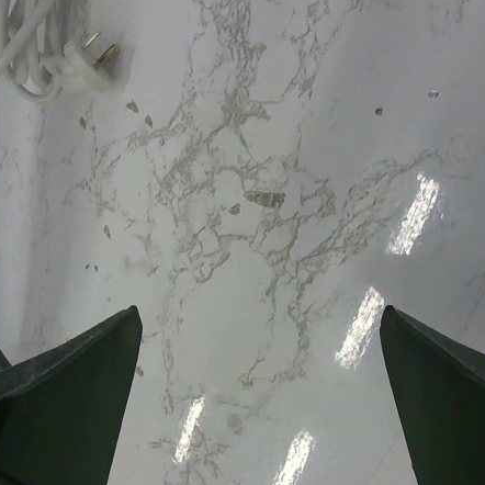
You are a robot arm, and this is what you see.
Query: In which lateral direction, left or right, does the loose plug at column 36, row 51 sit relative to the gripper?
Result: left
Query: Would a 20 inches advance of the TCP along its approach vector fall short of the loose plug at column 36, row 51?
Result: no
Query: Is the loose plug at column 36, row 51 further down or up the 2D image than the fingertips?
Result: up
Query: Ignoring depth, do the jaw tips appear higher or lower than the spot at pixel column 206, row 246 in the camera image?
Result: lower
